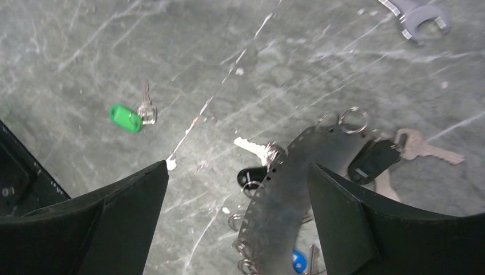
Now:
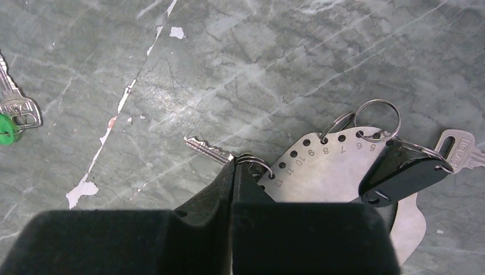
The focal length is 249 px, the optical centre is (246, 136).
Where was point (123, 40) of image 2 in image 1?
[210, 75]
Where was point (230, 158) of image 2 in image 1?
[263, 147]
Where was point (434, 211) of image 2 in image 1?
[407, 191]
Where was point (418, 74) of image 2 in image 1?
[377, 94]
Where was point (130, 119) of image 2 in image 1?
[205, 119]
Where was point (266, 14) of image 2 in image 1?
[287, 62]
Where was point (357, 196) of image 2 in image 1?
[346, 173]
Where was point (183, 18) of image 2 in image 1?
[244, 64]
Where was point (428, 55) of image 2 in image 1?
[381, 82]
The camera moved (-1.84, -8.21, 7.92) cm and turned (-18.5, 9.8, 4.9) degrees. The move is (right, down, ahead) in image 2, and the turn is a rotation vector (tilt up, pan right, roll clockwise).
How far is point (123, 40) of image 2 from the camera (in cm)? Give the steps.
Same point in image 1: (210, 75)
Lens distortion: small
Without the rotation = (210, 75) rotated by (18.5, -9.8, -4.9) degrees = (145, -21)
Disparity in y = -21 - 40 = -61 px
Pixels from centre = -21 - 136 = -157 px
Depth = (focal length * move down - pixels from centre * move ahead) / disparity = (249 * (-8.21) - (-157) * 7.92) / (-61) = (-2044.29 - (-1243.44)) / (-61) = -800.85 / (-61) = 13.1 cm
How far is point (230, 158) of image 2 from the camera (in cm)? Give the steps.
Same point in image 1: (263, 147)
Lens distortion: small
Without the rotation = (263, 147) rotated by (18.5, -9.8, -4.9) degrees = (217, 65)
Disparity in y = 65 - 158 = -93 px
Pixels from centre = 65 - 136 = -71 px
Depth = (focal length * move down - pixels from centre * move ahead) / disparity = (249 * (-8.21) - (-71) * 7.92) / (-93) = (-2044.29 - (-562.32)) / (-93) = -1481.97 / (-93) = 15.9 cm
